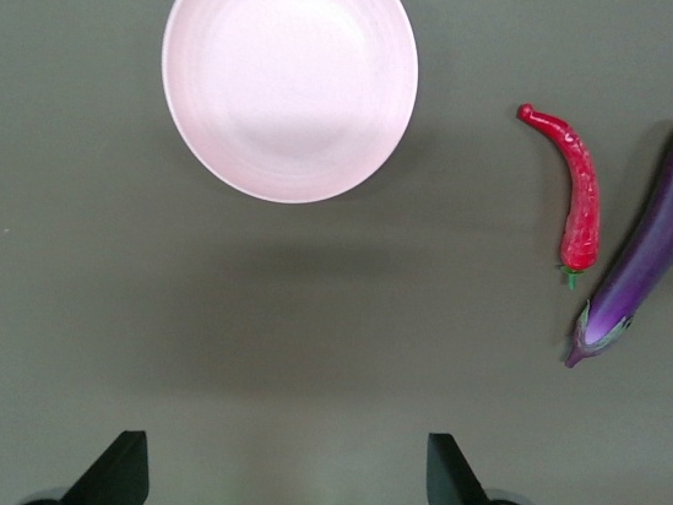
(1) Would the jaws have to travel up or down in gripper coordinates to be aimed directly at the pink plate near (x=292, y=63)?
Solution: up
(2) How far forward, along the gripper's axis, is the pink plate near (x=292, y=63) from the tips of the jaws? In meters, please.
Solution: 0.233m
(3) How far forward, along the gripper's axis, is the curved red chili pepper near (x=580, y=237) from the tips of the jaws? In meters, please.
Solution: 0.260m
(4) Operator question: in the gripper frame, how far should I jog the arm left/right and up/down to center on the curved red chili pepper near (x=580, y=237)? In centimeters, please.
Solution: right 24.1cm and up 6.3cm
